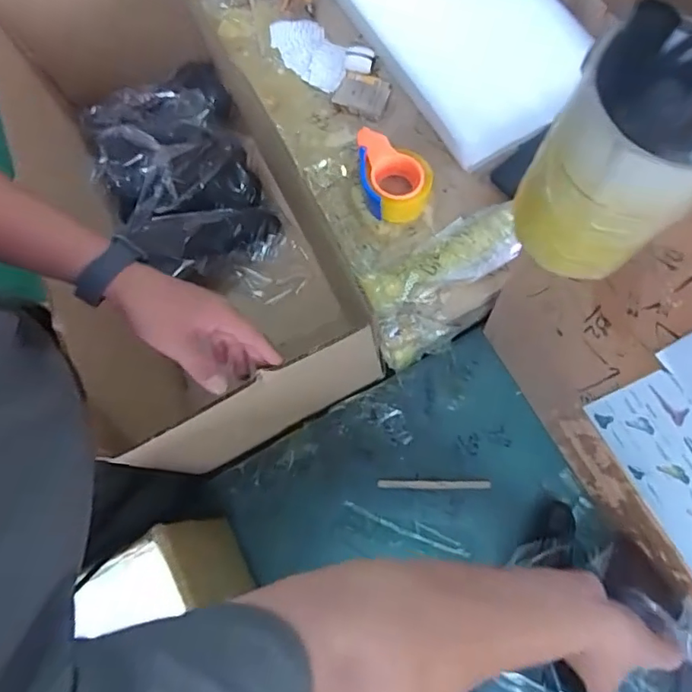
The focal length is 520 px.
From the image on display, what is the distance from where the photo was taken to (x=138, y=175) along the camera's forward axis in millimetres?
952

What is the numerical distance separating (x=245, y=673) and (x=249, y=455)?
20.22 inches

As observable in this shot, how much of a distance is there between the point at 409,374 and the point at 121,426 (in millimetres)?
387

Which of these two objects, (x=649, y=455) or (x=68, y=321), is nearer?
(x=649, y=455)

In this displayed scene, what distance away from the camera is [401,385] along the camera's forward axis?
2.580ft

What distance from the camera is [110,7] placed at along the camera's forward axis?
0.94 meters

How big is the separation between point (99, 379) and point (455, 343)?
1.591 feet

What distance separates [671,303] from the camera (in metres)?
0.34

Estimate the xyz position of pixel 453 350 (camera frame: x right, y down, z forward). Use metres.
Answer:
(0.169, 0.002, 0.795)

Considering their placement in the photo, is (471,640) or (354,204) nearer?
(471,640)

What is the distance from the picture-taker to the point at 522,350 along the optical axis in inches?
26.99

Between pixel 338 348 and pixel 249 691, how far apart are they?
0.34 meters

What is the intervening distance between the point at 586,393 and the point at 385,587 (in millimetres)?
310

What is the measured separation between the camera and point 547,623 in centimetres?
44.8

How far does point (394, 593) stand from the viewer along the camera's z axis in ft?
1.30

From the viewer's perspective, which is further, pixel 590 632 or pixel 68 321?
pixel 68 321

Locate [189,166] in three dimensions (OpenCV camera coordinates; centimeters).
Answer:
(-28.3, -33.4, 93.4)

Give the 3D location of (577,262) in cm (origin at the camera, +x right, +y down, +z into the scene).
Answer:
(13.9, -5.1, 29.2)

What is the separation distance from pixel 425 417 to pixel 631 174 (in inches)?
23.44

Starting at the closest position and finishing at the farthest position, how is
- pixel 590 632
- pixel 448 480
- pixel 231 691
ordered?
1. pixel 231 691
2. pixel 590 632
3. pixel 448 480

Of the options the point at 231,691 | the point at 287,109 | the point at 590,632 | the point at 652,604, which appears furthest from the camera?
the point at 287,109

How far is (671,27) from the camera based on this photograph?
0.610ft

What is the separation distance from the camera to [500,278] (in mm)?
725
